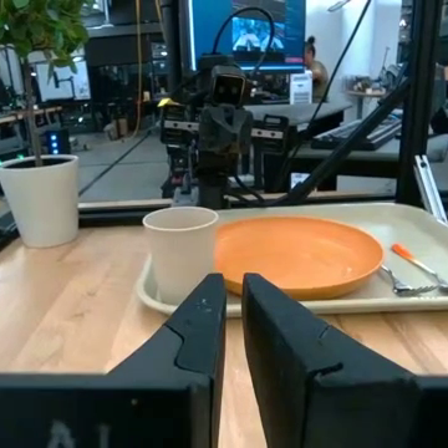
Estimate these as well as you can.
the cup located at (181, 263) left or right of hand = left
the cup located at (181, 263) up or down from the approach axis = down
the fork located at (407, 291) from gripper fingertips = 42.5 cm
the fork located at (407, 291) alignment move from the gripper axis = 23.1 cm to the right / 17.2 cm down
